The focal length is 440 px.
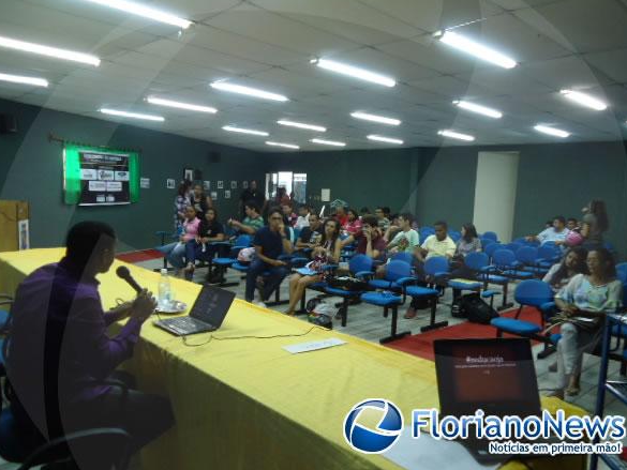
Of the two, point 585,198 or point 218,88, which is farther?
point 585,198

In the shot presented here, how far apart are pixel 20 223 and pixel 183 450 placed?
6410 mm

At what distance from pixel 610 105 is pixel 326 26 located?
16.1ft

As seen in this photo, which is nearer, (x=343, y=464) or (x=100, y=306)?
(x=343, y=464)

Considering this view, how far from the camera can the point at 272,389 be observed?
1686 millimetres

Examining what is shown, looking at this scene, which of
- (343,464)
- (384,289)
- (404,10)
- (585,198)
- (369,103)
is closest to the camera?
(343,464)

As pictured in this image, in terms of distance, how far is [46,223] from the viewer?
9.08m

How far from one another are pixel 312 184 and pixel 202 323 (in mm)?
13364

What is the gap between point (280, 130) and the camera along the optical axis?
10449 mm

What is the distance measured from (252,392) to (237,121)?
8.40 m

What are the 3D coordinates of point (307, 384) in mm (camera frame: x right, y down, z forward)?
(-25, 588, 1737)

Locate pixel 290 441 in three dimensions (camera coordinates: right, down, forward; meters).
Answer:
(-0.07, 0.68, 1.47)

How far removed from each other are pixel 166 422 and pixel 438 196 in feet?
38.8

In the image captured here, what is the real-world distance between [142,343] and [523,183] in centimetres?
1120

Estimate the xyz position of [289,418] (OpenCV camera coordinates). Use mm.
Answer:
(-79, 613, 1483)

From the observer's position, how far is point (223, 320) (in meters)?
2.49

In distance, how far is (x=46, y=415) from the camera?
1674 millimetres

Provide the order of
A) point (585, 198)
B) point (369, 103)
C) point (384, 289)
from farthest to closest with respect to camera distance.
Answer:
point (585, 198) → point (369, 103) → point (384, 289)

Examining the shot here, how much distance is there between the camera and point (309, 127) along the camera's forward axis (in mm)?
9954

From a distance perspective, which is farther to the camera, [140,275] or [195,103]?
[195,103]

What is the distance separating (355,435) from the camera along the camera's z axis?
1393mm

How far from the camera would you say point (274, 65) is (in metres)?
5.07

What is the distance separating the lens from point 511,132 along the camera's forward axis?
9.33 metres
